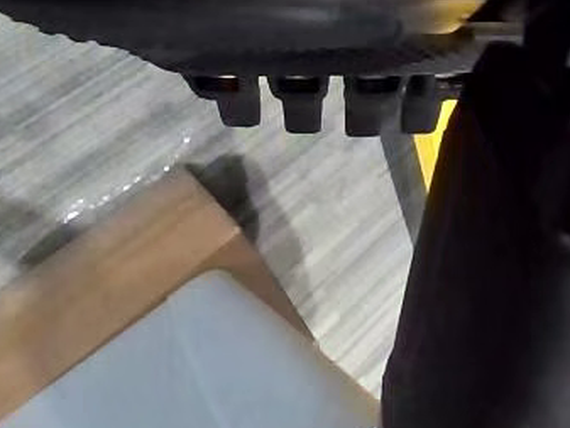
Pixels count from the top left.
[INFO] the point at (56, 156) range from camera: 29 in
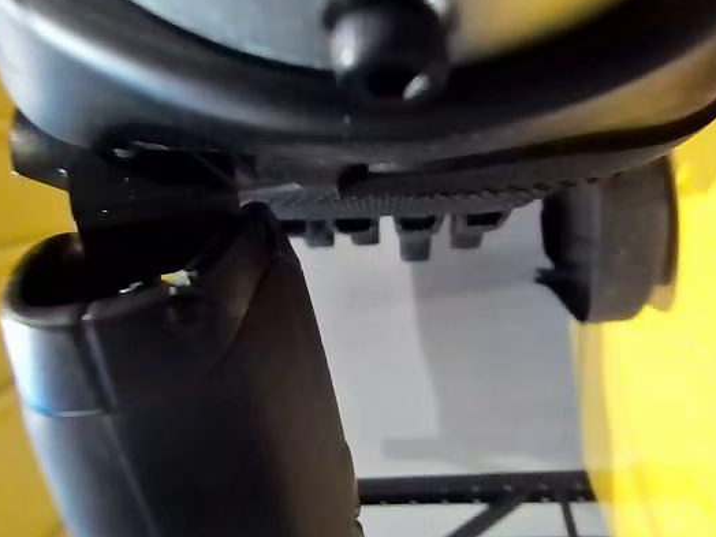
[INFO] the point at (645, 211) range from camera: 9 in
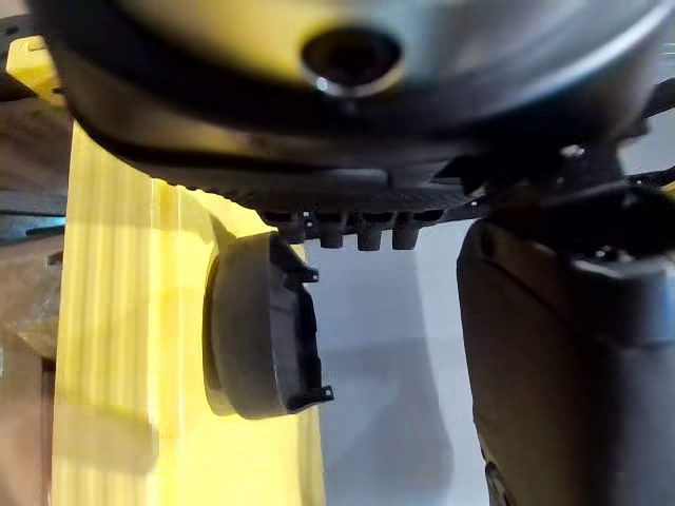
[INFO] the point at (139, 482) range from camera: 5 in
